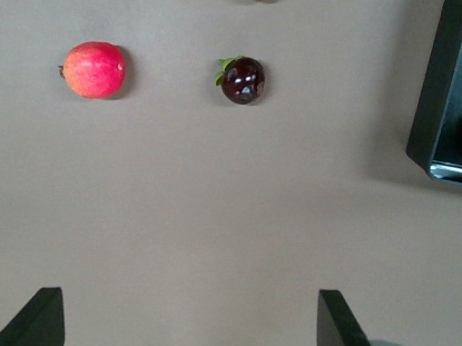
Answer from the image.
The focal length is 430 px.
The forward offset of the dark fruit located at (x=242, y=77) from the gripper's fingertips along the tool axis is 15.6 in.
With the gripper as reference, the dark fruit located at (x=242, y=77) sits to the right.
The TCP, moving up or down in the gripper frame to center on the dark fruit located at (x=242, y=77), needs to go 4.6 in up.
